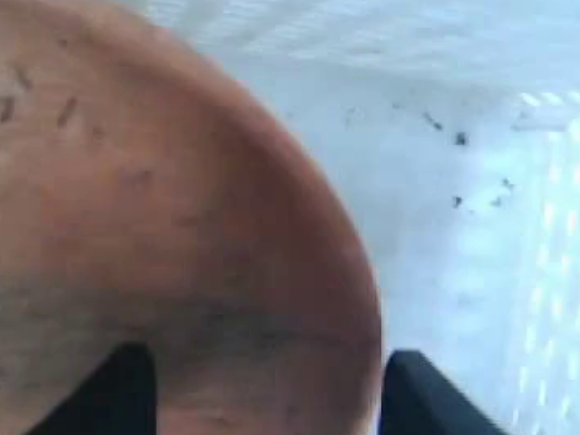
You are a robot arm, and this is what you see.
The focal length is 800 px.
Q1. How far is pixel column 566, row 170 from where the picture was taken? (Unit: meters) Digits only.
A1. 0.171

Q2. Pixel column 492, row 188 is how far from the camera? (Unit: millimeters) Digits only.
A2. 170

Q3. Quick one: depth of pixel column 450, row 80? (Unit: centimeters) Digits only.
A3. 16.3

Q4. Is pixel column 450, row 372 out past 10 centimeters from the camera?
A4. yes

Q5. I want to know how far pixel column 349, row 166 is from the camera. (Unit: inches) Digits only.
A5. 6.4

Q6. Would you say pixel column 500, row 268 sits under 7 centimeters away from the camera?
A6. no

